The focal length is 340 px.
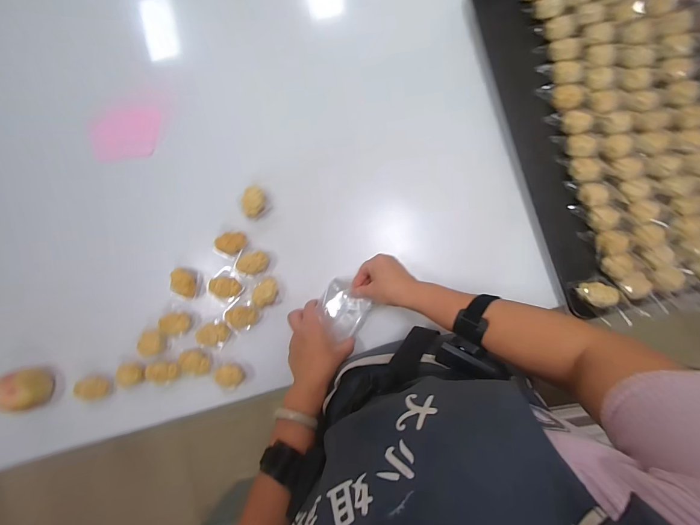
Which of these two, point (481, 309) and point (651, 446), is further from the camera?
point (481, 309)

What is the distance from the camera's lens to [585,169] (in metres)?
0.543

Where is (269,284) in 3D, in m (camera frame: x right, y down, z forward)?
(-0.133, 0.036, 0.555)

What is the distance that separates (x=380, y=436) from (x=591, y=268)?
490 millimetres

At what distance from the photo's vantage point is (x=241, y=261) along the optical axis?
1.849 ft

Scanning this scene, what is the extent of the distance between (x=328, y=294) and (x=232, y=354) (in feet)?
0.656

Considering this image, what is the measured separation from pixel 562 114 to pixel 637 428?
52.2 cm

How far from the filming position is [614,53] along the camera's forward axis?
1.840 ft

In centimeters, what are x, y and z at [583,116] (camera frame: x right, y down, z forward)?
(37.8, -23.7, 54.4)

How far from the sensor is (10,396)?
54.2 cm

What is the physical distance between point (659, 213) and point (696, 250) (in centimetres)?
7.6

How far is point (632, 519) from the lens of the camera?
140 millimetres

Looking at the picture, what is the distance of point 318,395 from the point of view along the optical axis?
0.457m

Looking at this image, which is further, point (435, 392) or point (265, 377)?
point (265, 377)

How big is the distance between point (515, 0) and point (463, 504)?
78.0 centimetres

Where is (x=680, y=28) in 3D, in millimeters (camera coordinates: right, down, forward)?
(552, -391, 561)

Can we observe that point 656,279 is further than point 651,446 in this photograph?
Yes

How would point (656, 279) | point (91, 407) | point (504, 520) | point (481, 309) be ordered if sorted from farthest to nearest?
point (91, 407) → point (656, 279) → point (481, 309) → point (504, 520)

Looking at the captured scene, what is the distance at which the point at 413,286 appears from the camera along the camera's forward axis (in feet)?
1.507

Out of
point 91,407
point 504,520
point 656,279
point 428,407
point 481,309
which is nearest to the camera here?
point 504,520

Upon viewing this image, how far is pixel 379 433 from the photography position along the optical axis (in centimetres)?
29.2

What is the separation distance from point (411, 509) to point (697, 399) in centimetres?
19.3

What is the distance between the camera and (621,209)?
541 mm
